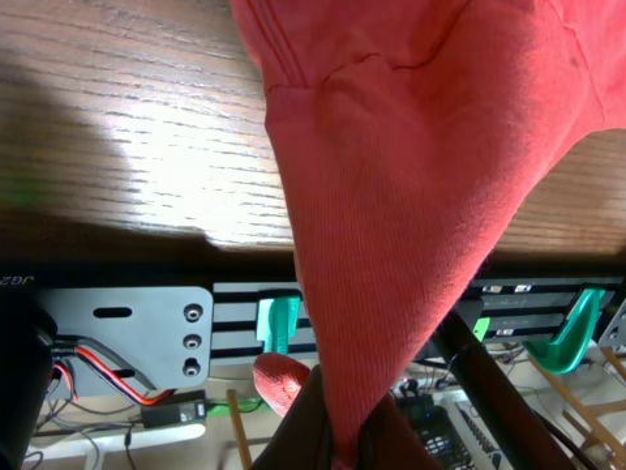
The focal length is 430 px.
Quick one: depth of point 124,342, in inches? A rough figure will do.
It's 8 in away.
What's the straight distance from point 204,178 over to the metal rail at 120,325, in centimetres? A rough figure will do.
It's about 8 cm.
